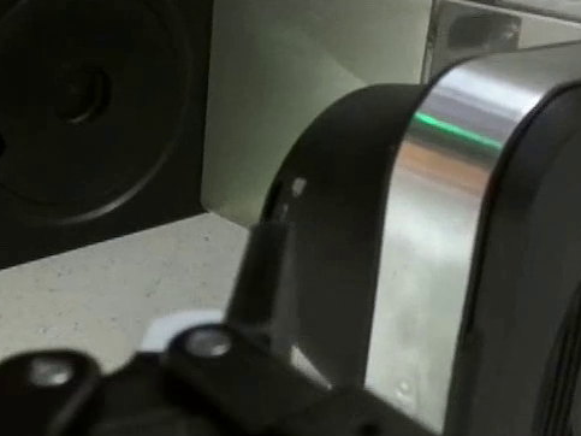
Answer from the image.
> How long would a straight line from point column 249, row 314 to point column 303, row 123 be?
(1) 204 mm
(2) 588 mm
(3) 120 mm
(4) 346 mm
(4) 346 mm
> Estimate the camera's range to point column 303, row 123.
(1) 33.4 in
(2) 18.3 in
(2) 18.3 in
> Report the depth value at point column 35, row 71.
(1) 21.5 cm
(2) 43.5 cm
(2) 43.5 cm
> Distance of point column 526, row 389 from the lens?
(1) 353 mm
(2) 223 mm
(2) 223 mm
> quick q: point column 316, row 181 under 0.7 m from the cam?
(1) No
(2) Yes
(2) Yes
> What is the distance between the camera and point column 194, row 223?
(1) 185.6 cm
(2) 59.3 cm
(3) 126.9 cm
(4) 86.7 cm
(2) 59.3 cm
